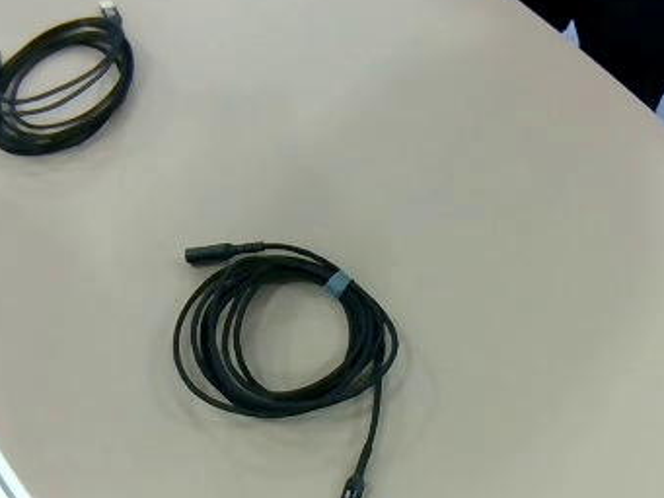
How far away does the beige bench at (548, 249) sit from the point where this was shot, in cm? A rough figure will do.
53cm
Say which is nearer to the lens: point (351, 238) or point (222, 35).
point (351, 238)
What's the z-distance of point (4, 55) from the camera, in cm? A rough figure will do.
60cm
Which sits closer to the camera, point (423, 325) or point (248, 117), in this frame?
point (423, 325)
